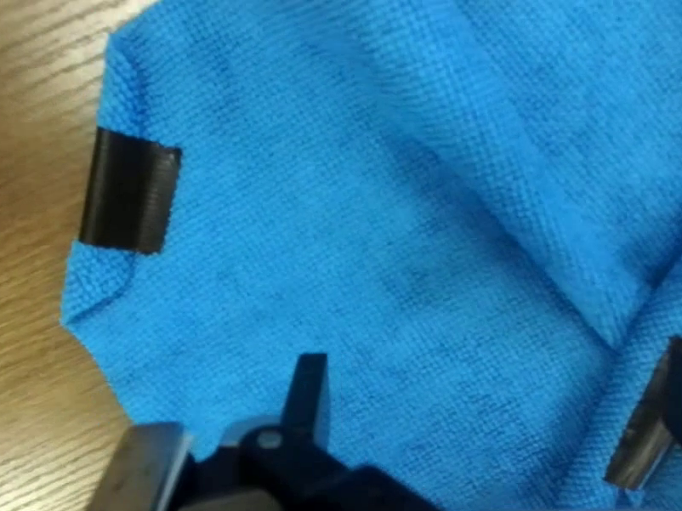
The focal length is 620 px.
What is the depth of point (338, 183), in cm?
18.0
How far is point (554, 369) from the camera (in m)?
0.19
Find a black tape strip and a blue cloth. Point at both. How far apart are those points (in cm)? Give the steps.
Black tape strip: at (136, 164), depth: about 17.3 cm
Blue cloth: at (510, 188), depth: about 17.1 cm
Gap across the image: about 10.4 cm
Depth gap = 17.3 - 17.1 = 0.2 cm
Straight-line distance = sqrt(gap across the image^2 + depth gap^2) = sqrt(10.4^2 + 0.2^2) = 10.4 cm
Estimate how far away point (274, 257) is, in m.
0.18
